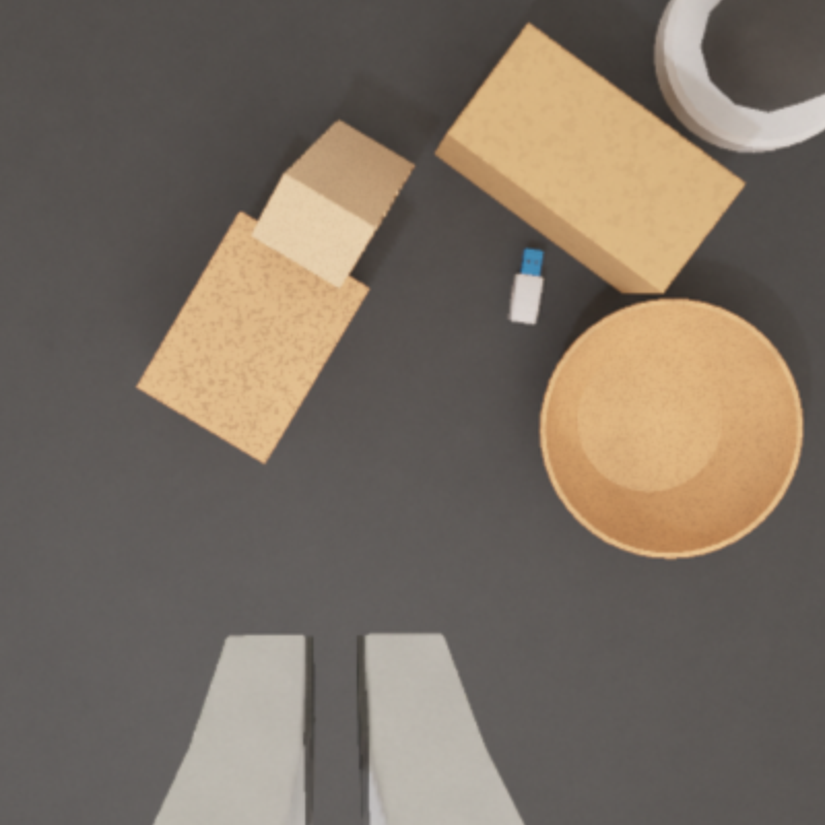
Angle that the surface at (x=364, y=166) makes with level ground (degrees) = 67
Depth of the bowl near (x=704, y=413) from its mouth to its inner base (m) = 0.04
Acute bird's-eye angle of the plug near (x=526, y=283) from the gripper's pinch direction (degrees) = 80
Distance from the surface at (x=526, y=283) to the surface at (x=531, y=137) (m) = 0.09
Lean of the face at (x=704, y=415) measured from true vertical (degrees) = 90
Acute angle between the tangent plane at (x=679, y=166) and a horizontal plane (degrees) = 0
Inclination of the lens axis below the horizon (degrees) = 84
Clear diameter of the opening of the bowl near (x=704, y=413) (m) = 0.11
